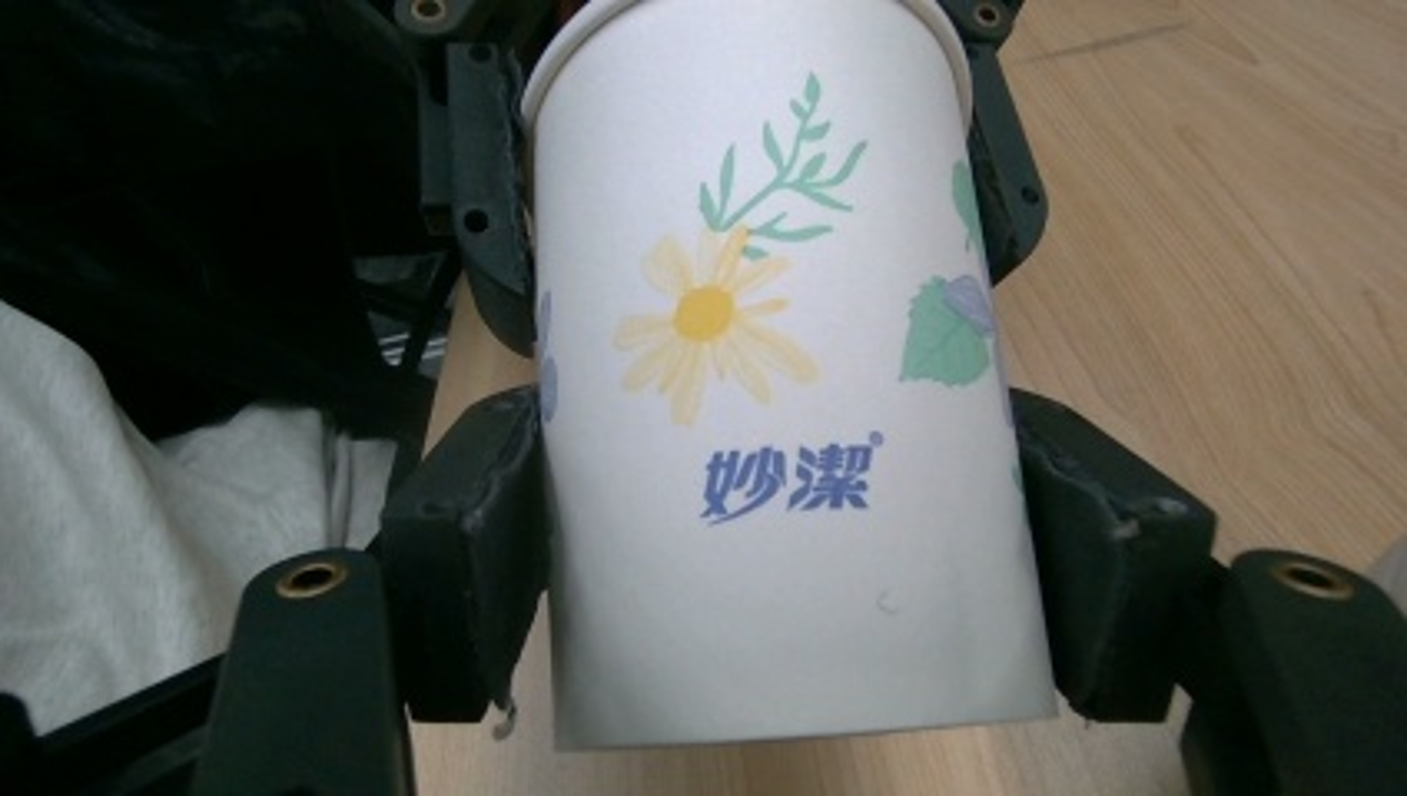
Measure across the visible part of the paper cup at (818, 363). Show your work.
Real span: about 5.4 cm
Endpoints: (542, 377), (996, 354)
Span in the image = sqrt((996 - 542)^2 + (377 - 354)^2) = 455 px
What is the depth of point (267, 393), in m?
0.308
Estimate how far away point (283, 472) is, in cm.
27.6
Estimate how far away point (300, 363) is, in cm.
31.1
